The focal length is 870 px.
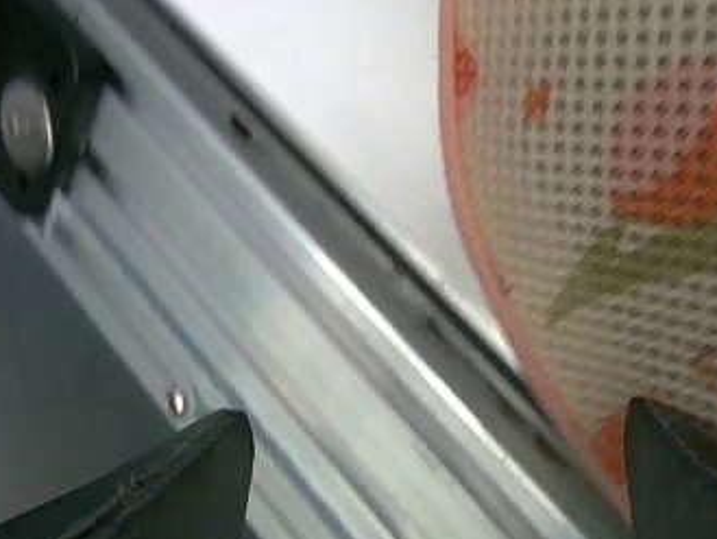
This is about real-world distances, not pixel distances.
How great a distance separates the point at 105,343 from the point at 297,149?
11.3 cm

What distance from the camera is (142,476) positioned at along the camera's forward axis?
11.3 centimetres

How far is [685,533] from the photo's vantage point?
10.7 cm

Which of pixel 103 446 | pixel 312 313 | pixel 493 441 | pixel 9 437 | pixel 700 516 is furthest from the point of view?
pixel 9 437

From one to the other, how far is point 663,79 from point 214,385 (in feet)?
0.578

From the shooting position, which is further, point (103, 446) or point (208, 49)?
point (103, 446)

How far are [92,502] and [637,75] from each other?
0.323 feet

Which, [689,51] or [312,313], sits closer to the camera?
[689,51]

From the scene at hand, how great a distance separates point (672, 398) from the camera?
0.135 m

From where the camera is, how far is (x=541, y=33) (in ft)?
0.477

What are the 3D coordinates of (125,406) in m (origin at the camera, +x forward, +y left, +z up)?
(0.299, 0.078, -0.047)

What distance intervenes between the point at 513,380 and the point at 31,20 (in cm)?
19.4

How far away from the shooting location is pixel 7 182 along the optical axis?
1.023 feet

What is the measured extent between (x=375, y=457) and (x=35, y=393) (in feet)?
0.544

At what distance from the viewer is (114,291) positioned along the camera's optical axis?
0.958ft

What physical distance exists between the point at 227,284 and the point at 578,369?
130 millimetres

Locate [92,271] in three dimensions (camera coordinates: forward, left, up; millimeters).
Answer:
(299, 87, -1)

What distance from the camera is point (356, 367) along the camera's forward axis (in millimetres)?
227

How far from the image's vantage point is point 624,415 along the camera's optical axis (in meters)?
0.144

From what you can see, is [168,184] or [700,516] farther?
[168,184]

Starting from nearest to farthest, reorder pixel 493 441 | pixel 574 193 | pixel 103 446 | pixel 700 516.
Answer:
pixel 700 516, pixel 574 193, pixel 493 441, pixel 103 446

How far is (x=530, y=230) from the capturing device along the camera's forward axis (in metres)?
0.155

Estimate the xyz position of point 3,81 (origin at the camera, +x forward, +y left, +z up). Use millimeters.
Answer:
(304, 116, 62)
